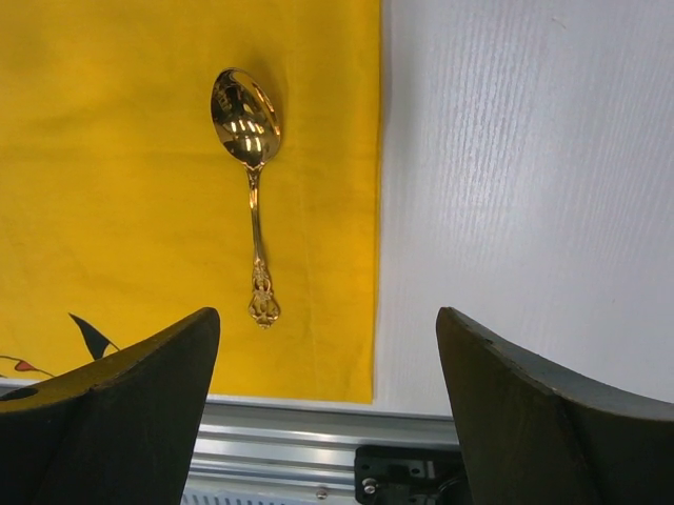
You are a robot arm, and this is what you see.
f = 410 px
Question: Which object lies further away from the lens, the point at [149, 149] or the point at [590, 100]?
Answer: the point at [149, 149]

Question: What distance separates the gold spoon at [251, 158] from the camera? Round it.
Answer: 0.22 m

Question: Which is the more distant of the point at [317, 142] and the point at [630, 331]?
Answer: the point at [630, 331]

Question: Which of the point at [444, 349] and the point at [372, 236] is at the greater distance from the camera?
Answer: the point at [372, 236]

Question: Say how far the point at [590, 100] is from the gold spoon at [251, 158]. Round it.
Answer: 0.17 m

